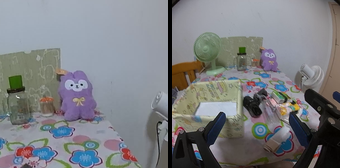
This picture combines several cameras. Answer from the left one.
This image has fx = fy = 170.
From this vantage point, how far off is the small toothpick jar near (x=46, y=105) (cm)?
68.3 centimetres
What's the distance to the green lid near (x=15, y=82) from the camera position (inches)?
23.7 inches
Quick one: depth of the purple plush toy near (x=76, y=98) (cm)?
64.8 centimetres
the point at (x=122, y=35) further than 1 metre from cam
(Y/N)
N
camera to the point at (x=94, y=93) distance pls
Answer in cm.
79.4 centimetres
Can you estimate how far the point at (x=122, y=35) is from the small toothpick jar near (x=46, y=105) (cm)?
47.6 centimetres
